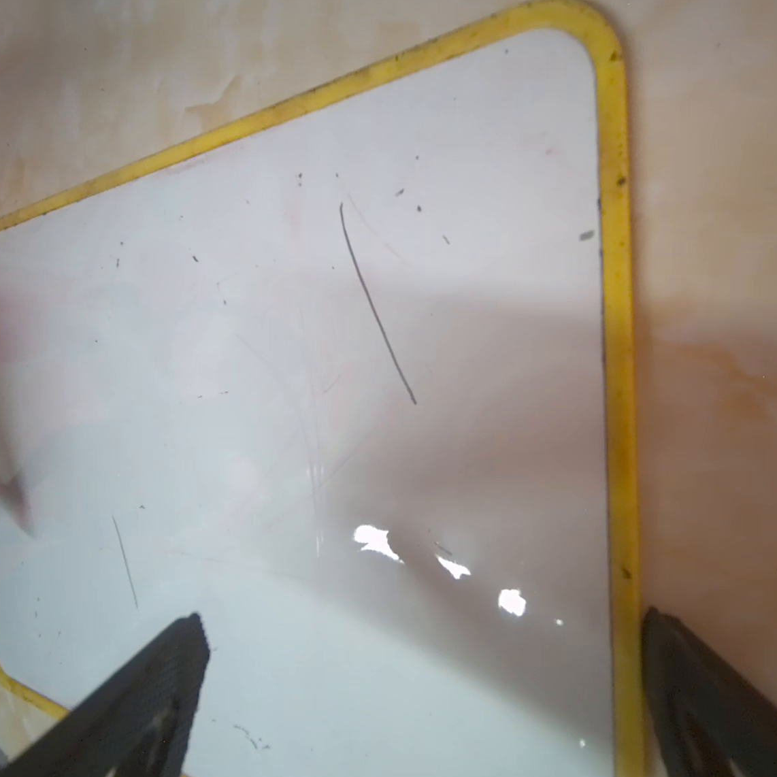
approach-axis distance from the fingertips to the whiteboard @ (294,336): 0.064 m
the whiteboard @ (294,336) lateral position vs fingertips: 0.036 m left
Image-frame vertical shift to point the fingers at the whiteboard @ (294,336): up
